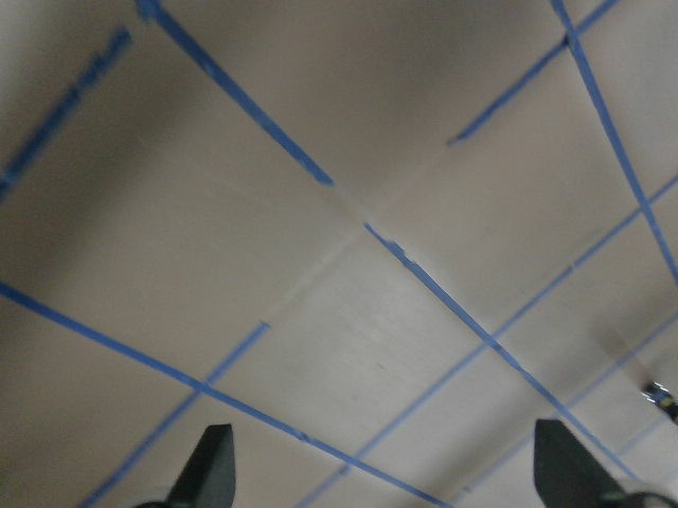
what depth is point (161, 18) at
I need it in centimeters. 32.8
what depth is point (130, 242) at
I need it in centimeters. 39.5
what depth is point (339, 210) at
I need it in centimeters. 42.5
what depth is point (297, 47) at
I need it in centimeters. 36.5
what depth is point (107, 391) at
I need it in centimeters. 43.5
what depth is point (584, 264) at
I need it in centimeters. 52.1
